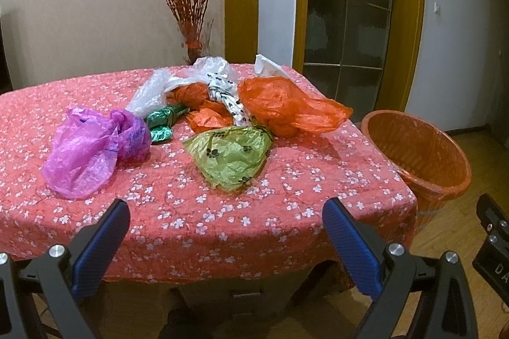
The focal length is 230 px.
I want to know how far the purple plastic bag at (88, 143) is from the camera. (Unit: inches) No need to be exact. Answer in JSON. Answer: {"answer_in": 10}
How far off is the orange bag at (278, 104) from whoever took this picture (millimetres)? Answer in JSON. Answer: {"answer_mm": 316}
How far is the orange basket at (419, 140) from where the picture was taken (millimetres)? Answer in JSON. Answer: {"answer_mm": 437}
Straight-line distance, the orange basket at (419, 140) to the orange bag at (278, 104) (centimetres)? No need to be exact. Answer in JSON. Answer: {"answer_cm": 43}
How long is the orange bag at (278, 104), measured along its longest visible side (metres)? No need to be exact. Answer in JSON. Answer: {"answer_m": 0.14}
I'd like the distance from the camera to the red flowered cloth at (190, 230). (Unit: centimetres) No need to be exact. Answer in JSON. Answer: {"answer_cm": 20}
